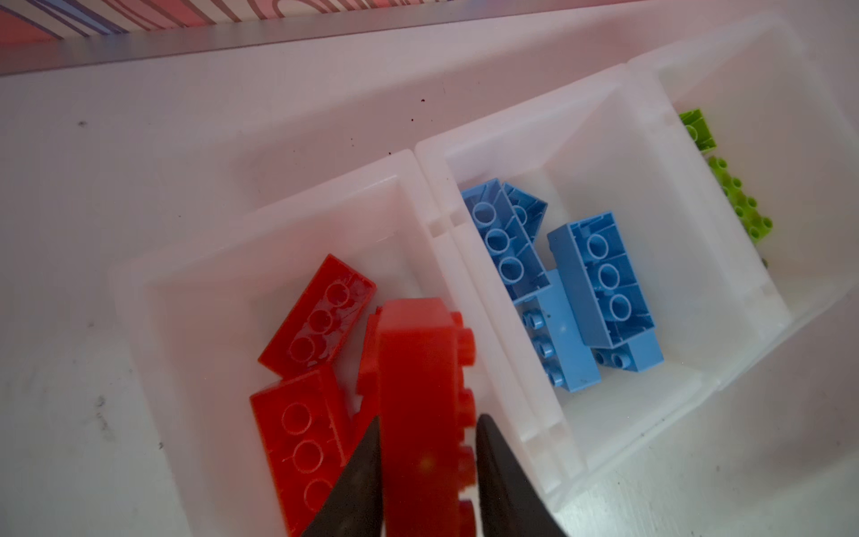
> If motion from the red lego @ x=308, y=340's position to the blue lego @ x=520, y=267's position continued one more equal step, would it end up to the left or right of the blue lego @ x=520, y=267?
right
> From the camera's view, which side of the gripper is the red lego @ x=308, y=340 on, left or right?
left
